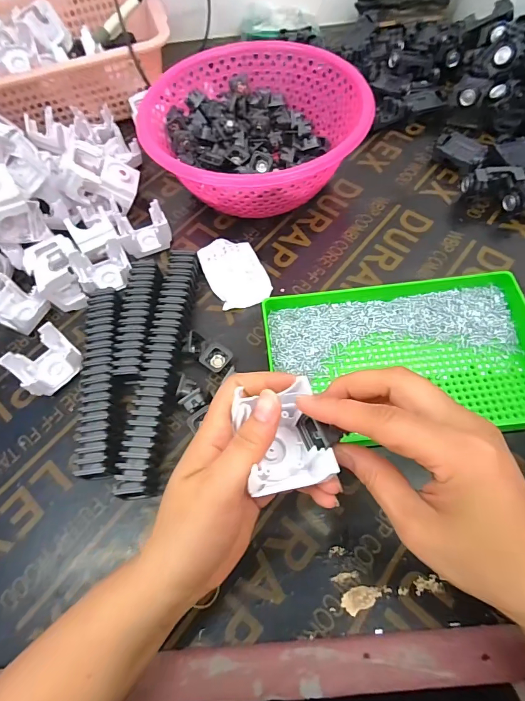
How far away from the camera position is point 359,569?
0.953ft

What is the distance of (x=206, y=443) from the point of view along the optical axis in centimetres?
20.9

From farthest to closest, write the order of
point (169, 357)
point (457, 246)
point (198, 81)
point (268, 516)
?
1. point (198, 81)
2. point (457, 246)
3. point (169, 357)
4. point (268, 516)

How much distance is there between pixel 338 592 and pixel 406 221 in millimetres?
396

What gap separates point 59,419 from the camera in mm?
363

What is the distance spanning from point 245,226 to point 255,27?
39.2cm

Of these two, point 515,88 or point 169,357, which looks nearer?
point 169,357

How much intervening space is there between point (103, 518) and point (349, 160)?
50.6 cm

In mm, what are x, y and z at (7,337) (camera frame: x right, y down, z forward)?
(-290, -15, 423)

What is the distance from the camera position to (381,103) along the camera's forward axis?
20.45 inches

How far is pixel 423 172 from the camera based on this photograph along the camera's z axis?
483 mm

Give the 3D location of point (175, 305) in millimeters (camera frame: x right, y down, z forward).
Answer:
(-89, -46, 380)

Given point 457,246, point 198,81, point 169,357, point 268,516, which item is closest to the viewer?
point 268,516

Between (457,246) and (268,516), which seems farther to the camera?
(457,246)

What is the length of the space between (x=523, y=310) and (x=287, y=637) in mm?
340

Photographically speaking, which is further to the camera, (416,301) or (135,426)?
(416,301)

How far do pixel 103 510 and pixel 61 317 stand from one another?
22.0 centimetres

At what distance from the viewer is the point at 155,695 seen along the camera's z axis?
25.9 cm

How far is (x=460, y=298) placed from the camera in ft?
1.21

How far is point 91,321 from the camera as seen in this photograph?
375 millimetres

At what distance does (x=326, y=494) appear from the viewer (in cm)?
21.0

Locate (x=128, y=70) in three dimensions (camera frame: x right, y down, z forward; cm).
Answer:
(-18.3, -38.3, 50.9)

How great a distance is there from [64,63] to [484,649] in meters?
0.74
